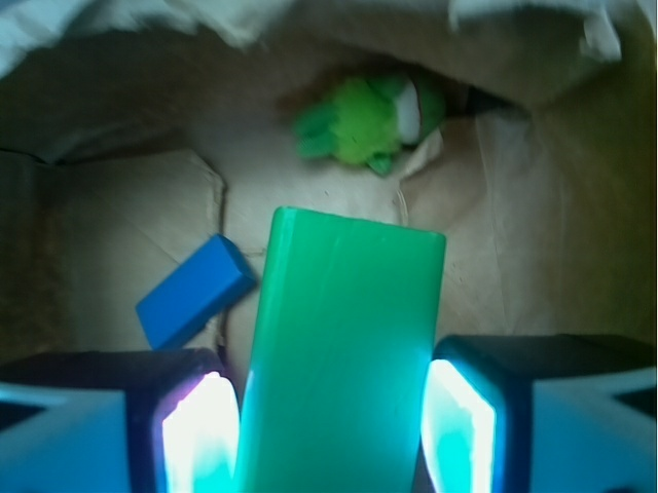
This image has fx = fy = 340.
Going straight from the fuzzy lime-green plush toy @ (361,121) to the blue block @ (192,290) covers 135 millimeters.
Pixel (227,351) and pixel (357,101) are 169 millimeters apart.
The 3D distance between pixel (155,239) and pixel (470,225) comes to 209 millimeters.
